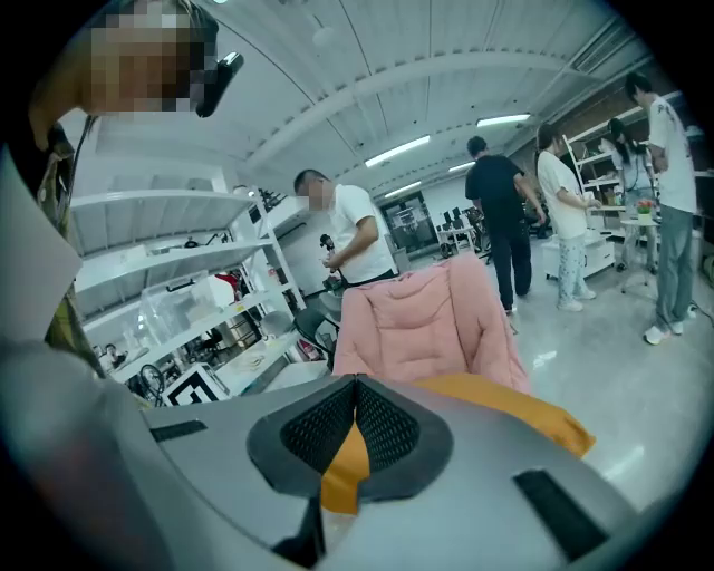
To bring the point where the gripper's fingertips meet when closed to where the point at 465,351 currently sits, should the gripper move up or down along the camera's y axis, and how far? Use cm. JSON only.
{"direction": "down", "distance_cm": 17.2}

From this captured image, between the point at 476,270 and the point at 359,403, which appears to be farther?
the point at 476,270

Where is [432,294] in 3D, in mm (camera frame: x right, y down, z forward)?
(311, 17, 657)

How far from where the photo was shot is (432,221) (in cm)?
509.9

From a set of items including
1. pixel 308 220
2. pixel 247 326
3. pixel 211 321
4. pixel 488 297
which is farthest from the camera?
pixel 308 220

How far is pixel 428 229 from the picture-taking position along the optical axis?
5.149 m

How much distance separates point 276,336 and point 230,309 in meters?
0.534

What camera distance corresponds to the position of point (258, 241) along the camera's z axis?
4.049ft

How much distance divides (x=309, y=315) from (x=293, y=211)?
365.7 cm

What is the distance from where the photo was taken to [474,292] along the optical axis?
521 millimetres

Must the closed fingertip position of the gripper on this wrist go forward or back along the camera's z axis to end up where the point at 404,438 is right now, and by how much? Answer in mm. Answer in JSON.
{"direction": "back", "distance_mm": 45}

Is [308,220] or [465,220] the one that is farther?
[308,220]

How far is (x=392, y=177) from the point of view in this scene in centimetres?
454.8

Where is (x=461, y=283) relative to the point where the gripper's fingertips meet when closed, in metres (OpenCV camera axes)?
(0.405, -0.080, 0.474)

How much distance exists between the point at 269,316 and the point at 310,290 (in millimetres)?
4050

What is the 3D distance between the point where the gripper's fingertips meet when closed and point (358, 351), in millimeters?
622

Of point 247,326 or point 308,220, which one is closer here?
point 247,326

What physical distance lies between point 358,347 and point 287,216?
434.8 centimetres

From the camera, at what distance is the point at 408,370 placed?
648mm

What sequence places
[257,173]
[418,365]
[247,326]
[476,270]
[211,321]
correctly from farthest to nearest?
[247,326] → [257,173] → [211,321] → [418,365] → [476,270]

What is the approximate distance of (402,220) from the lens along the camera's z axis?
5240mm

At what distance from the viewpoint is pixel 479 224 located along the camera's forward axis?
2875mm

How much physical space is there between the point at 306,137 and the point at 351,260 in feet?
7.728

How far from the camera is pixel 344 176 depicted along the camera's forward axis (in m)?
3.518

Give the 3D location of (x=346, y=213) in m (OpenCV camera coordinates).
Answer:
(-0.055, -0.422, 0.868)

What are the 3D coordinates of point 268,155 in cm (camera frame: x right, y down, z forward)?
(-116.3, -178.8, 171.7)
